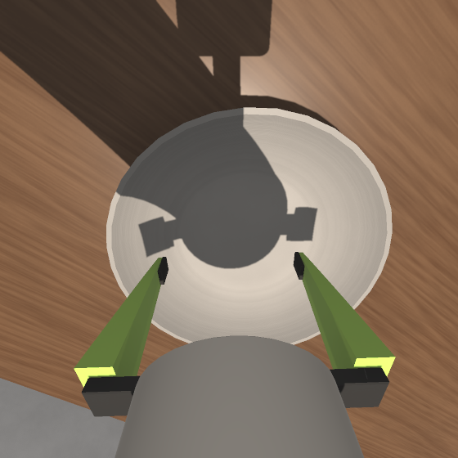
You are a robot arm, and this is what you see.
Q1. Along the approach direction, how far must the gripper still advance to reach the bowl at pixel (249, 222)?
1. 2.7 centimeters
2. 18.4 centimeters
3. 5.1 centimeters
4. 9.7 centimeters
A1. 1. 2.7 centimeters

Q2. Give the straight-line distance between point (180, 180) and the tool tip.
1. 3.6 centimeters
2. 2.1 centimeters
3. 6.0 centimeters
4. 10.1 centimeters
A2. 3. 6.0 centimeters

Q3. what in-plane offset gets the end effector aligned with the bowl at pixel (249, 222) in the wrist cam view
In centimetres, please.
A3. 1.4 centimeters right / 1.3 centimeters up

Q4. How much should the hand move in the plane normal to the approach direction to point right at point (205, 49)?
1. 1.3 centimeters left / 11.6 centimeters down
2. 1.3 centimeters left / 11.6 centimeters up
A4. 2. 1.3 centimeters left / 11.6 centimeters up

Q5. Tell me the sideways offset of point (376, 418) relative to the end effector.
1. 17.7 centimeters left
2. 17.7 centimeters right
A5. 2. 17.7 centimeters right

